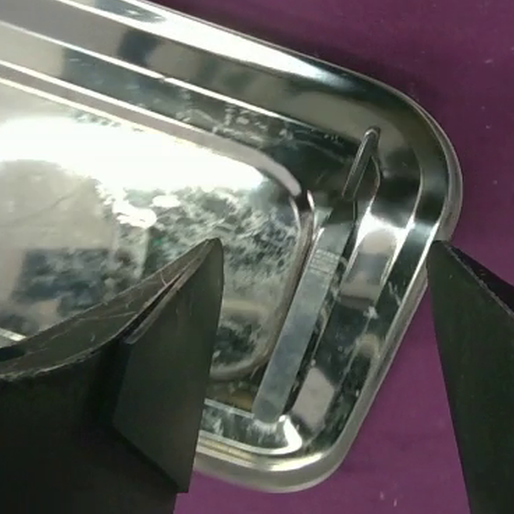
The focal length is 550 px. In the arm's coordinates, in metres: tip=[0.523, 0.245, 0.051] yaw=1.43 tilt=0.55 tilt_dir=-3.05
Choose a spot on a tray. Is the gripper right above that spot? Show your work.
Tray: at (74, 130)
Where the gripper would land: (333, 227)
Error right in the picture ~ -0.078 m
Error up in the picture ~ 0.027 m
Picture right, in the arm's axes = (cos(yaw), sin(yaw)) = (cos(1.43), sin(1.43)) = (0.140, 0.990)
Picture up, in the arm's axes = (-sin(yaw), cos(yaw)) = (-0.990, 0.140)
Move = error right * picture right + error up * picture up = -0.078 * (0.140, 0.990) + 0.027 * (-0.990, 0.140) = (-0.038, -0.073) m
Target = tip + move = (0.523, 0.245) + (-0.038, -0.073) = (0.485, 0.172) m
Distance to move = sqrt((-0.038)**2 + (-0.073)**2) = 0.082 m
Lined up (within 0.02 m)? 0.082 >= 0.02, so no
